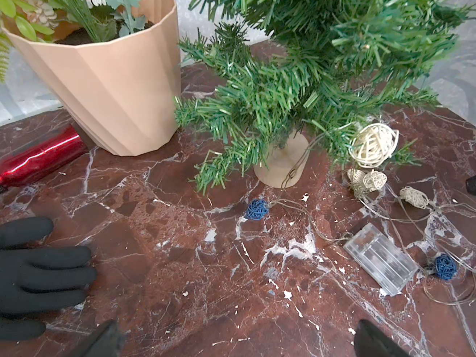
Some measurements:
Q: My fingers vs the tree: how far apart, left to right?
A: 76mm to the right.
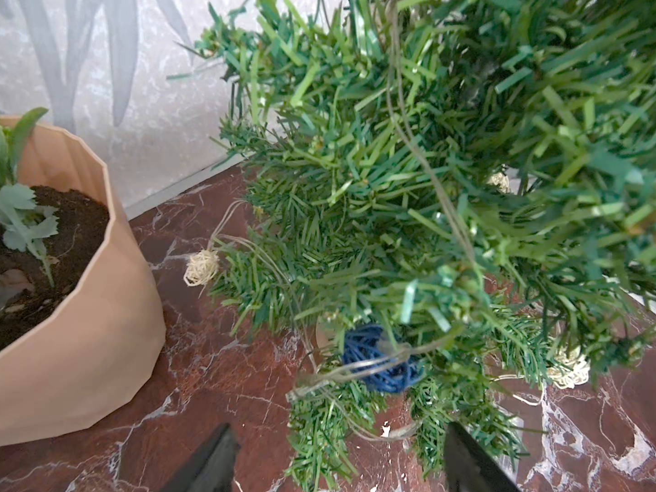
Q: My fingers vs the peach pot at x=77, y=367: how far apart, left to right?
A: 163mm to the left.
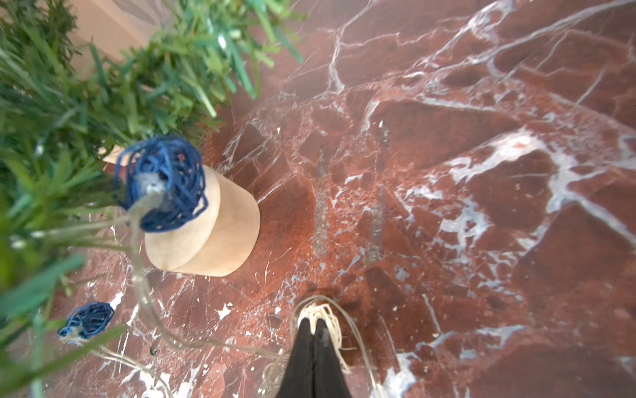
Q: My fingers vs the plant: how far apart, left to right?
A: 84mm to the left.
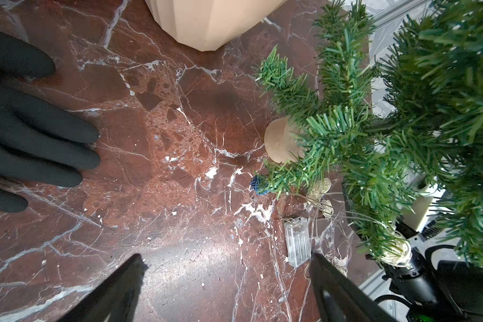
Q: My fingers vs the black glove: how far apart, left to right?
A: 183mm to the left.
